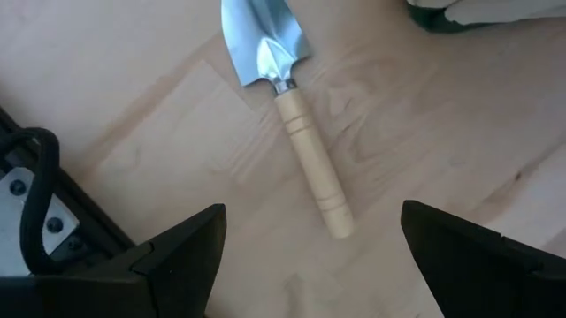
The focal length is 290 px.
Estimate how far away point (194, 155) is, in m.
0.184
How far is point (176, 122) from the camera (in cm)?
18.3
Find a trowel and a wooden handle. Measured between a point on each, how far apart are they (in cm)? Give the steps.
Trowel: pixel (263, 36), depth ≈ 17.2 cm
Wooden handle: pixel (302, 129), depth ≈ 17.0 cm
Difference in the image plane ≈ 6.1 cm
Depth difference = 17.2 - 17.0 = 0.2 cm
Total distance = √(difference in the image plane² + depth difference²) = √(6.1² + 0.2²) = 6.1 cm
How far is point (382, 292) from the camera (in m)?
0.186
